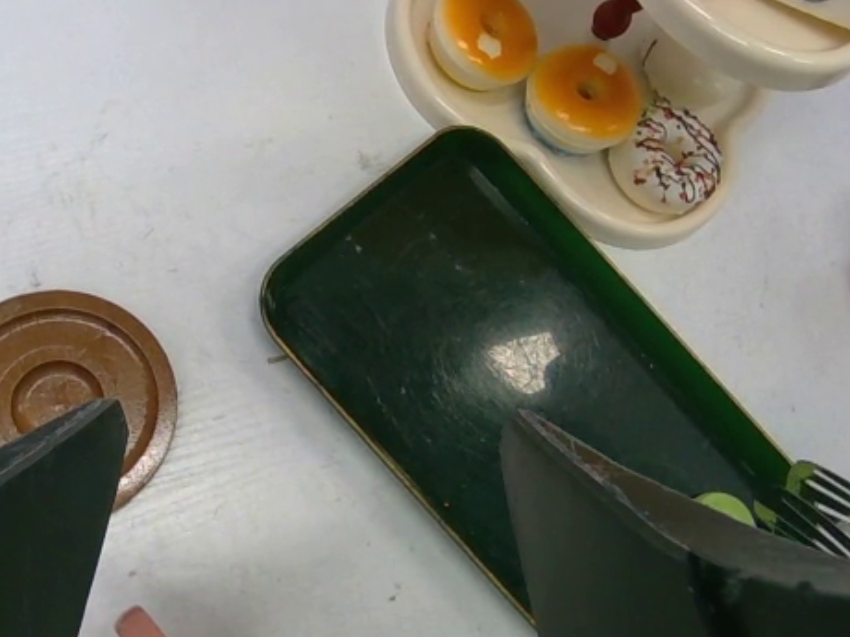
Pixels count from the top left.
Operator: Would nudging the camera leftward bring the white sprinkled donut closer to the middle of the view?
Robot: No.
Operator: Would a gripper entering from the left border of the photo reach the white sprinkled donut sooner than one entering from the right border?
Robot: No.
